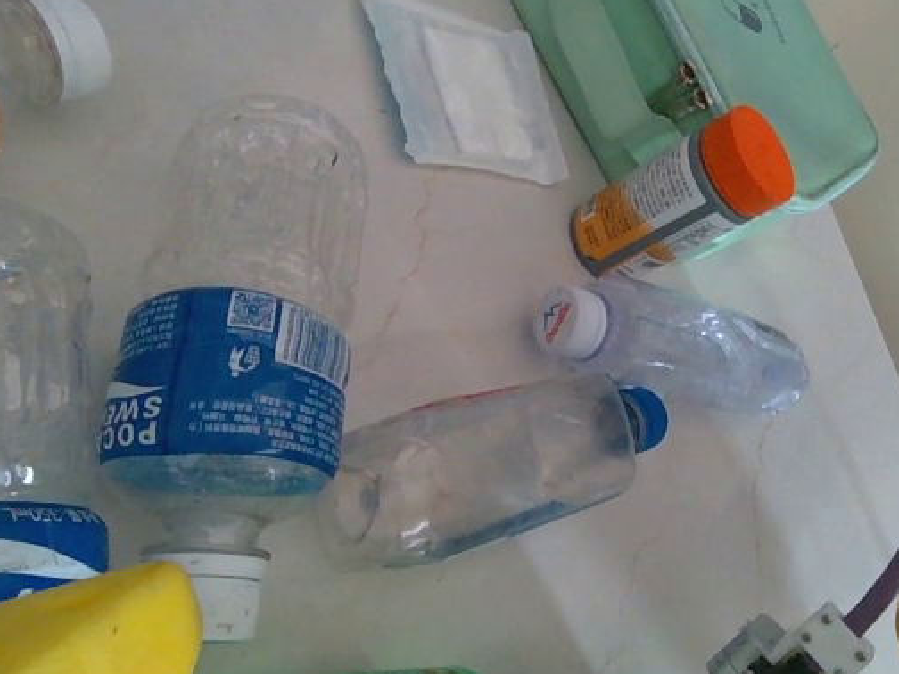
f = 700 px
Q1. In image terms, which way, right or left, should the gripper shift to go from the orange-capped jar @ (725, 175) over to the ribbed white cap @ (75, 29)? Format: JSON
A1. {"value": "left"}

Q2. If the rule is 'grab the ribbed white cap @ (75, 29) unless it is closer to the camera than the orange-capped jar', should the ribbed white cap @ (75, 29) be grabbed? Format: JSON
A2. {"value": "no"}

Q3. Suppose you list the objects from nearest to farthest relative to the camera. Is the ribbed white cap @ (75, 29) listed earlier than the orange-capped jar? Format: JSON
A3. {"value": "yes"}

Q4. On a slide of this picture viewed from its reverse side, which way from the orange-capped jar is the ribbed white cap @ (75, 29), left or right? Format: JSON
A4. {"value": "right"}

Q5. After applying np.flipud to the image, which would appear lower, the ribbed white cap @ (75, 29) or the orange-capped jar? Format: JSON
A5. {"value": "the ribbed white cap"}

